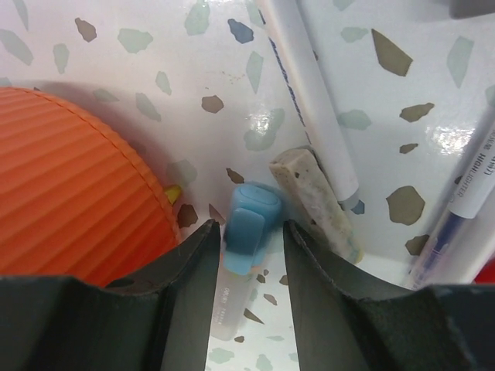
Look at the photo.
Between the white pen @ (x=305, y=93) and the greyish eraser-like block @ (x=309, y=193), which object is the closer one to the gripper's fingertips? The greyish eraser-like block.
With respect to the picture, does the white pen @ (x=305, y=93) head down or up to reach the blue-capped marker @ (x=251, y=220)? Down.
